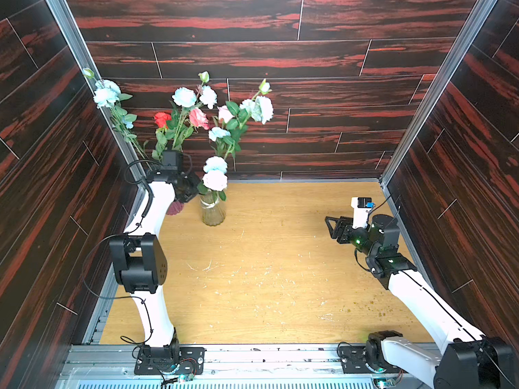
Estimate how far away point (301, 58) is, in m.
0.814
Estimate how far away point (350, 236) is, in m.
0.729
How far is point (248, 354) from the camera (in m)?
0.782
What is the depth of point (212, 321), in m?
0.829
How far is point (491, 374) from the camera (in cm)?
42.4
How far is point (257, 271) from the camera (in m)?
0.939
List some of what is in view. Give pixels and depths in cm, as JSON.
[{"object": "white flower spray", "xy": [107, 93], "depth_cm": 80.7}]
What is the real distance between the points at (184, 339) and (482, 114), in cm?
112.0
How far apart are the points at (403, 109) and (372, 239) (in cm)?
62.3
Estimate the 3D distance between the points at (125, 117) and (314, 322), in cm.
93.8
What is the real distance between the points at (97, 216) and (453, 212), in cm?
122.6
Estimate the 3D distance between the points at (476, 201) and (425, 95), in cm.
43.3
